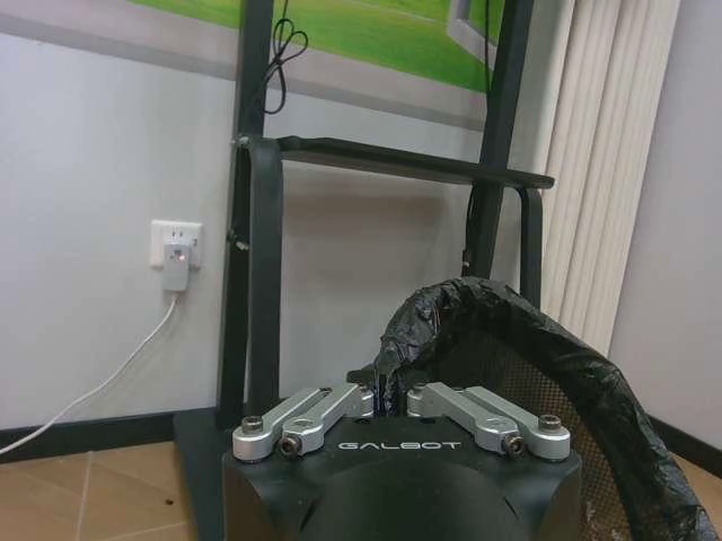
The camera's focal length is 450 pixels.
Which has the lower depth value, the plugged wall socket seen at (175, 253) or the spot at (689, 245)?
Between the plugged wall socket seen at (175, 253) and the spot at (689, 245), the one closer to the camera is the plugged wall socket seen at (175, 253).

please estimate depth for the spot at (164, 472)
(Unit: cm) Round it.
The distance between the lens and the spot at (164, 472) is 78 cm.

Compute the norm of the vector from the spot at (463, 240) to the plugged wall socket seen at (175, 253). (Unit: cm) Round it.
The estimated distance from the plugged wall socket seen at (175, 253) to the spot at (463, 240) is 65 cm.

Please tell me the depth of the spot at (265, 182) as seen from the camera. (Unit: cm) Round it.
The camera sees the spot at (265, 182) at a depth of 59 cm.

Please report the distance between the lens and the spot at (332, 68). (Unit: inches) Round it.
The estimated depth of the spot at (332, 68) from the camera is 34 in.

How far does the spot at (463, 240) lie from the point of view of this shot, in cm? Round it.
Seen from the camera, the spot at (463, 240) lies at a depth of 109 cm.

